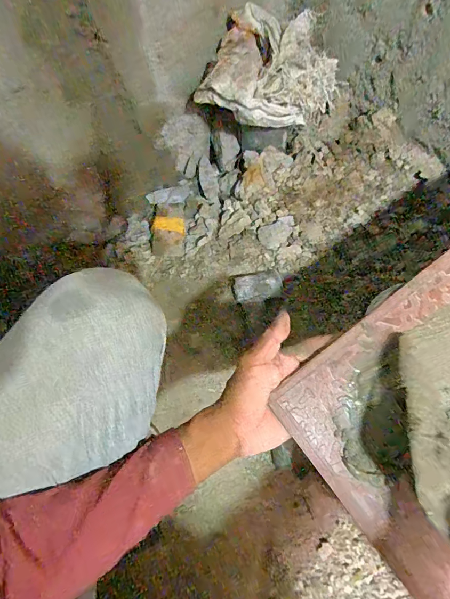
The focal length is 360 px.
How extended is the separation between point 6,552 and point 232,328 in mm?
423

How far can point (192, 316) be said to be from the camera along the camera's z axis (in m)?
0.635

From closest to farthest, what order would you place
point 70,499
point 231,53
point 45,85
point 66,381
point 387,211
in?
1. point 66,381
2. point 70,499
3. point 45,85
4. point 231,53
5. point 387,211

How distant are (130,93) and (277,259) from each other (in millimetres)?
381

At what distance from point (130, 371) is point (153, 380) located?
3.0cm

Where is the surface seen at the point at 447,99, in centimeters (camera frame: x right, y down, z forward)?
(34.1, -30.6, 55.5)

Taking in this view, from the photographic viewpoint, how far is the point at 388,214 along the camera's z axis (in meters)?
0.642

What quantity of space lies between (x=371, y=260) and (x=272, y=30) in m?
0.395

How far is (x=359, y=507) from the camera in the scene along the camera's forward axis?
35.5 cm

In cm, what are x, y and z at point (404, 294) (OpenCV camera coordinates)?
(19.2, -0.5, 38.5)

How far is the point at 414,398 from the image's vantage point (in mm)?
325

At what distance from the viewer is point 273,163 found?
663mm

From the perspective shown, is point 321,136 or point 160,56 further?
point 321,136

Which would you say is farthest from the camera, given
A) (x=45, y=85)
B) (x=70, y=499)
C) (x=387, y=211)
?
(x=387, y=211)

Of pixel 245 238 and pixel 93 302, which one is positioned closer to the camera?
pixel 93 302

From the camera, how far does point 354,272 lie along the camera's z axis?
61.2cm

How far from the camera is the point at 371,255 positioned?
2.012 feet

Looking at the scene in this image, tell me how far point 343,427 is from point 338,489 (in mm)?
62

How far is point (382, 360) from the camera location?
0.368m

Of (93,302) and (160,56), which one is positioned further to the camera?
(160,56)

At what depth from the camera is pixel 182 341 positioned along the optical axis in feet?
2.032

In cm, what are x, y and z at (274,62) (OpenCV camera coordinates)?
(7.4, -35.9, 54.4)

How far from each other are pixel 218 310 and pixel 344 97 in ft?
1.508
